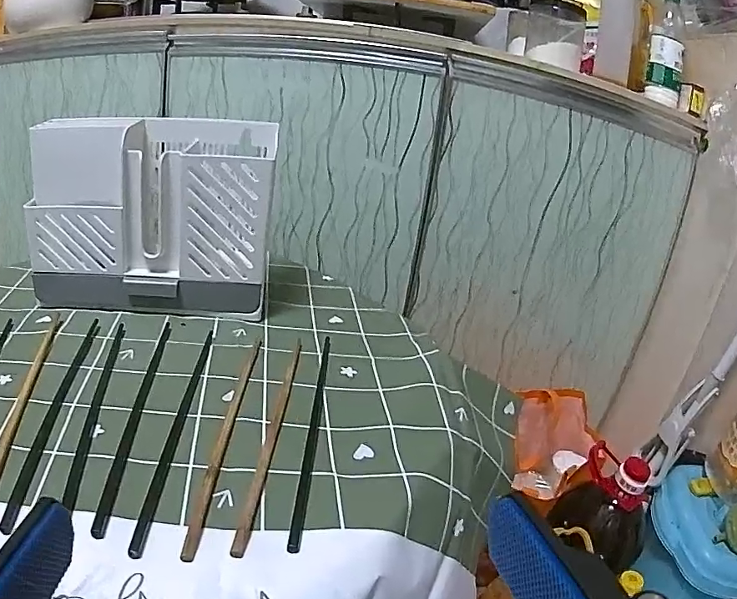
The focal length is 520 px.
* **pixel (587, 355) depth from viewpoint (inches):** 34.2
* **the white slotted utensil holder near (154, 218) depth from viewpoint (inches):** 17.3
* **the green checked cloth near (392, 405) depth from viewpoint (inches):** 16.1
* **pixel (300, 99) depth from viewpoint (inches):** 29.9
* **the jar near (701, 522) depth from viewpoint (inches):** 23.9
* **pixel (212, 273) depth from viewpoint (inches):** 18.4
